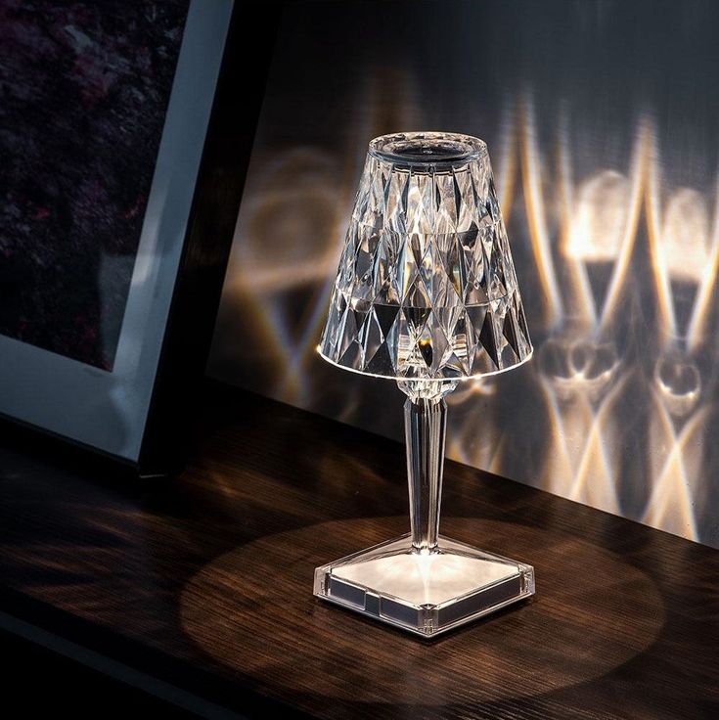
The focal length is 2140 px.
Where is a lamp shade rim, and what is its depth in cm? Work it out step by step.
Pixel: (427, 379)
Edge pixels: (318, 353), (527, 361)
Size in pixels = √((527 − 318)² + (361 − 353)²) = 209 px
Physical size ≈ 11.3 cm
Distance from the camera = focal length × physical size / size in pixels = 2140 × 11.3 / 209 = 115.7 cm
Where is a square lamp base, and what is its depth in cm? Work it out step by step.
Pixel: (424, 585)
Edge pixels: (314, 583), (533, 585)
Size in pixels = √((533 − 314)² + (585 − 583)²) = 219 px
Physical size ≈ 12.4 cm
Distance from the camera = focal length × physical size / size in pixels = 2140 × 12.4 / 219 = 121.2 cm
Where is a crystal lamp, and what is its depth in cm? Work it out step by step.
Pixel: (427, 347)
Edge pixels: (424, 633), (427, 132)
Size in pixels = √((427 − 424)² + (633 − 132)²) = 501 px
Physical size ≈ 27.1 cm
Distance from the camera = focal length × physical size / size in pixels = 2140 × 27.1 / 501 = 115.8 cm
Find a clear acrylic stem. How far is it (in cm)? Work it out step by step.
Pixel: (426, 468)
Edge pixels: (424, 552), (426, 399)
Size in pixels = √((426 − 424)² + (552 − 399)²) = 153 px
Physical size ≈ 8.6 cm
Distance from the camera = focal length × physical size / size in pixels = 2140 × 8.6 / 153 = 120.3 cm
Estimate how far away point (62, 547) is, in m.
1.261
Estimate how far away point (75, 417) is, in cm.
138.8
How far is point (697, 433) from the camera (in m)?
1.294
